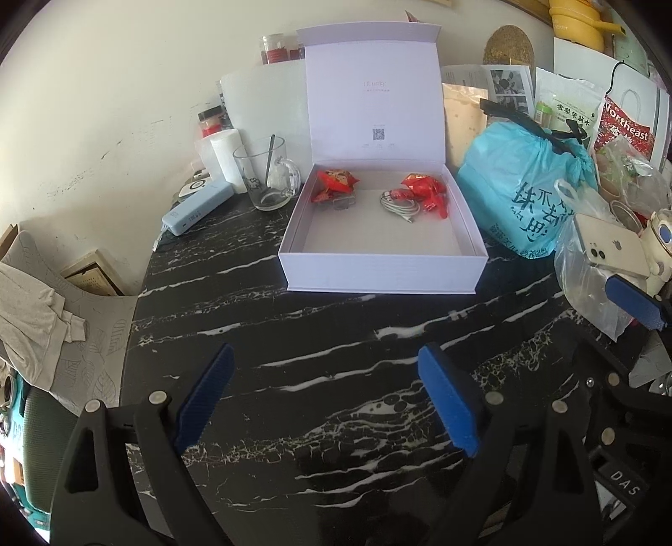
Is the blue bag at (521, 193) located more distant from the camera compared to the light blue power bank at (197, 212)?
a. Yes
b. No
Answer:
b.
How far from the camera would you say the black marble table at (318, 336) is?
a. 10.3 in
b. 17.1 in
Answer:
a.
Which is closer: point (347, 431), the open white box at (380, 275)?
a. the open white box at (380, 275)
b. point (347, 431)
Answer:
b.
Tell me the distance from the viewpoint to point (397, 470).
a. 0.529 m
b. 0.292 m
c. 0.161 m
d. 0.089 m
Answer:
c.
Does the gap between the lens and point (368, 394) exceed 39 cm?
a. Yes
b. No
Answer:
b.
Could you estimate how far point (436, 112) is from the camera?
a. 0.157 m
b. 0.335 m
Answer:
b.
